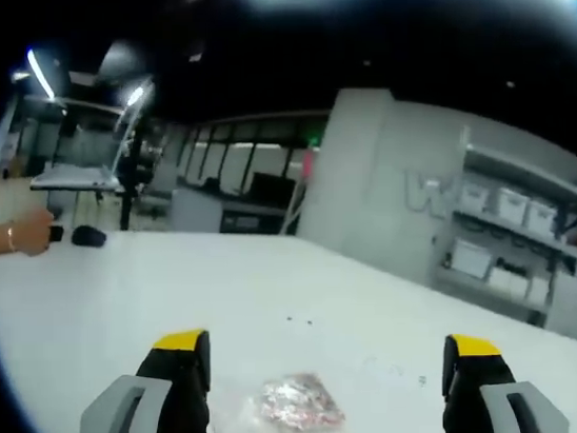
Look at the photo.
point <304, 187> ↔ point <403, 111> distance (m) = 1.7
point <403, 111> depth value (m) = 2.5
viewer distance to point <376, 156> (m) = 2.6
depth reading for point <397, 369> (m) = 0.2
